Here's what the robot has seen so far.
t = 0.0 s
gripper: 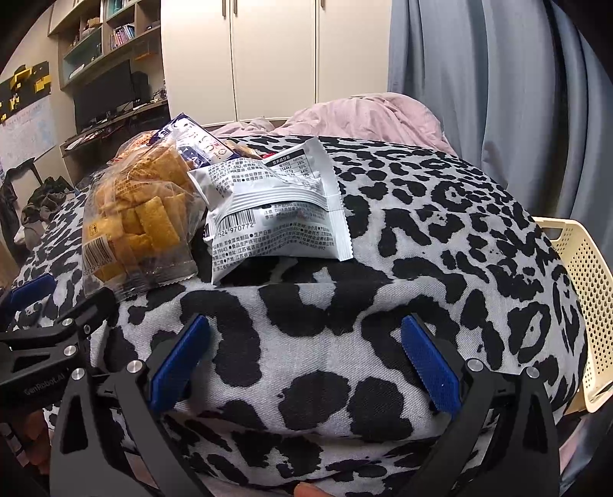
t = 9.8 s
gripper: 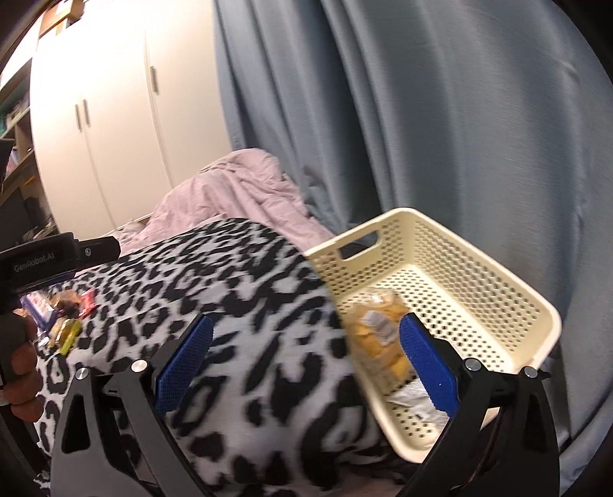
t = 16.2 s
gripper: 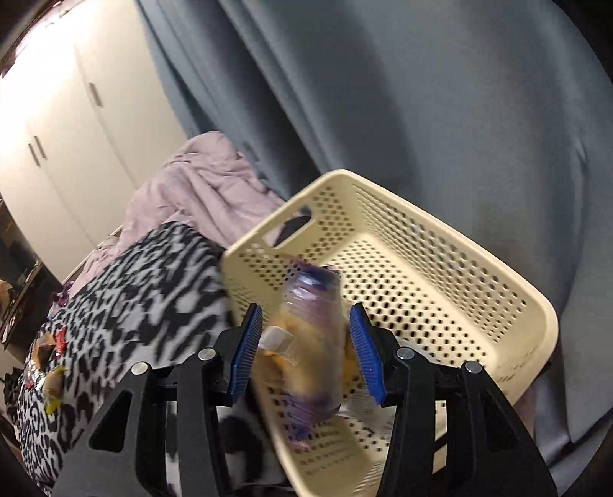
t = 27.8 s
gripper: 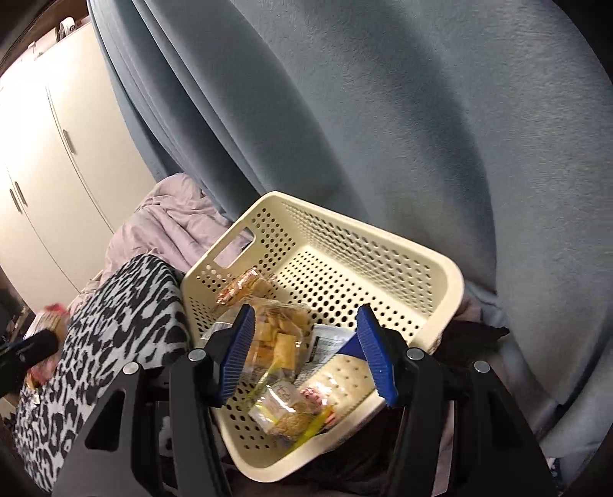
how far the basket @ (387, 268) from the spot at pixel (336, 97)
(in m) 0.16 m
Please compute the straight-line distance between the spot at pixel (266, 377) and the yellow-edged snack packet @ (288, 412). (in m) 0.05 m
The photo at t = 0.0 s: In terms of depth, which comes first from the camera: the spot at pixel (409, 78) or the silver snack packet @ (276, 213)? the silver snack packet @ (276, 213)
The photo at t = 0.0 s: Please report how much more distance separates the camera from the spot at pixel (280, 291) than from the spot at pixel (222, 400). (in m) 0.03 m
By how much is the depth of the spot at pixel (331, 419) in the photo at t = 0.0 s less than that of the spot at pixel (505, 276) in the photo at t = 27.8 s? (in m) 0.04 m
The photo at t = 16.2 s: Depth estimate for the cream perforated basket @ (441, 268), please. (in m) 0.19 m
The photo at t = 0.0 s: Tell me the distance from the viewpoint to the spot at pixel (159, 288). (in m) 0.13 m
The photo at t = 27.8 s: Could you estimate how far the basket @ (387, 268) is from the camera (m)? 0.20 m
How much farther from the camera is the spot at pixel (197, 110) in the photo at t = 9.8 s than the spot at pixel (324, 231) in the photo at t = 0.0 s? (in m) 0.87 m
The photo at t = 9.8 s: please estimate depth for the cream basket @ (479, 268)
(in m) 0.22 m
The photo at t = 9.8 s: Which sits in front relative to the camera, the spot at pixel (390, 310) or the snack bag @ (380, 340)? the snack bag @ (380, 340)
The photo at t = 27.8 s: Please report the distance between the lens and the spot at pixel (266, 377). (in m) 0.17 m
